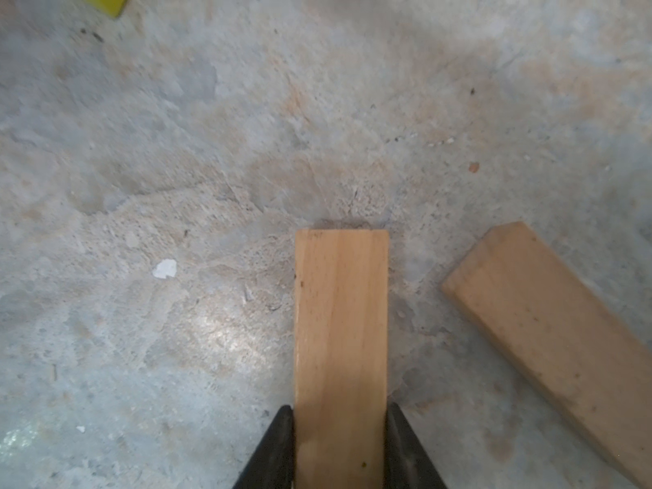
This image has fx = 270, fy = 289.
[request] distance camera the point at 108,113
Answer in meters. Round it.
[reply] 0.11 meters
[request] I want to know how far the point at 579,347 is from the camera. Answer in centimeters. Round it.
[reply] 8 centimeters
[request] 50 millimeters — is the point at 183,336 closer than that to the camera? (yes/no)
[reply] no
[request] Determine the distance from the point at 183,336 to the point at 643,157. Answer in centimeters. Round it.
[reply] 18 centimeters
